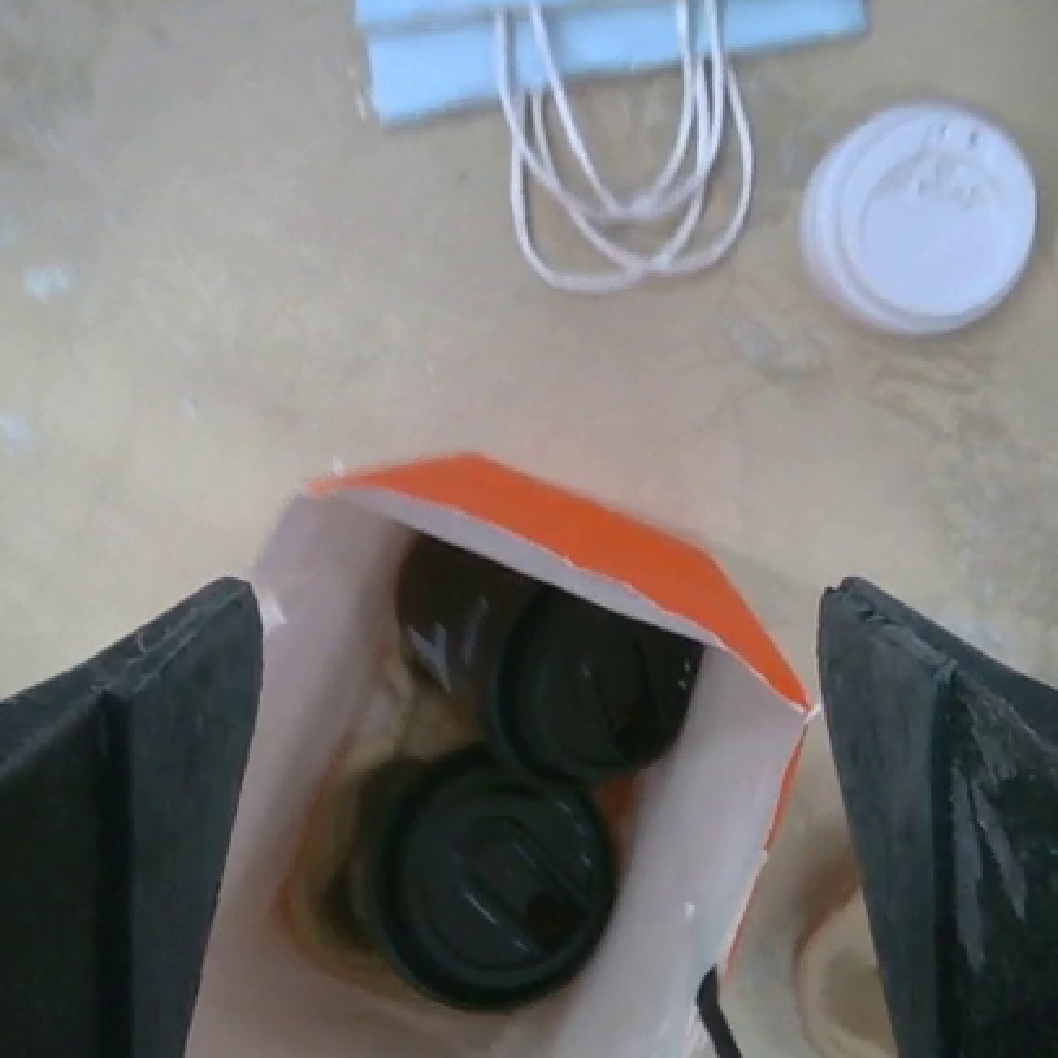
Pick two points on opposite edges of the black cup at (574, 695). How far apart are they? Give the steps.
Physical size ≈ 10.7 cm
Edges: (401, 626), (676, 736)
Apparent size = √((676 - 401)² + (736 - 626)²) = 296 px
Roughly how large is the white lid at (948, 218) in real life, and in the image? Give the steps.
Physical size ≈ 9.0 cm
Edges: (801, 218), (1035, 218)
Apparent size = 1035 - 801 = 234 px
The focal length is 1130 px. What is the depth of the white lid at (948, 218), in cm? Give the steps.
Distance from the camera = focal length × physical size / apparent size = 1130 × 9.0 / 234 = 43.5 cm
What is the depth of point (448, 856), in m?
0.373
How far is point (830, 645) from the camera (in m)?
0.143
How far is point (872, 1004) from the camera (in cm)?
44.1
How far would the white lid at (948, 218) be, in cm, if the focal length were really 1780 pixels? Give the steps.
Distance from the camera = focal length × physical size / apparent size = 1780 × 9.0 / 234 = 68.5 cm
